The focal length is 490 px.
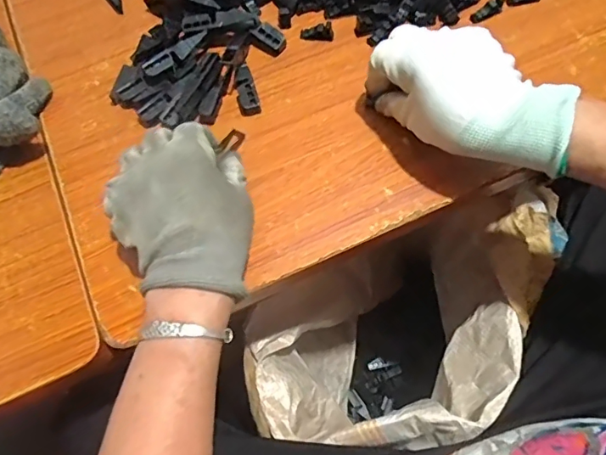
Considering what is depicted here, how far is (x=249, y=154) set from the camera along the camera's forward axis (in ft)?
1.347

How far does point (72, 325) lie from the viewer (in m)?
0.363

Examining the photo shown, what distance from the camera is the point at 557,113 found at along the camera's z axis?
0.299 meters

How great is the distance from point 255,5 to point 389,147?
19.4 cm

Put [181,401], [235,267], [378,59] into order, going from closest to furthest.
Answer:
1. [181,401]
2. [235,267]
3. [378,59]

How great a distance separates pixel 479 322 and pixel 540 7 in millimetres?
303

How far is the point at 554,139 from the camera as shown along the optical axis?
302 mm

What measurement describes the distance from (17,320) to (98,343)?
0.066 m

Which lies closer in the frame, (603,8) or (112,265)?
(112,265)

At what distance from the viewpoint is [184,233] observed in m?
0.313

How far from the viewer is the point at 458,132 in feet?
1.100

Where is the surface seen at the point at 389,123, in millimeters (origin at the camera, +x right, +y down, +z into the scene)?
(73, -87, 411)

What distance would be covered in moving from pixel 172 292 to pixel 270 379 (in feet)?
0.718

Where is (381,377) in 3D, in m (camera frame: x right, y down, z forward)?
(0.126, 0.240, 0.787)

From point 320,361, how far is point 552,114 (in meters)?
0.500

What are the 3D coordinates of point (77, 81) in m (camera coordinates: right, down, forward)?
(-0.204, -0.132, 0.446)

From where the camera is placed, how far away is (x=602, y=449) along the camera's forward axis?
304 millimetres

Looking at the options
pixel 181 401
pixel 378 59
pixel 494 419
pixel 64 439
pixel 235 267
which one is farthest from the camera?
pixel 64 439

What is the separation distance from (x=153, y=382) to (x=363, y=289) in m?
0.442

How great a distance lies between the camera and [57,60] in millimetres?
459

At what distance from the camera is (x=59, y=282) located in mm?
377

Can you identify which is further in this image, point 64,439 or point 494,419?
point 64,439

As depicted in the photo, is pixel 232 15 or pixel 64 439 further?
pixel 64 439
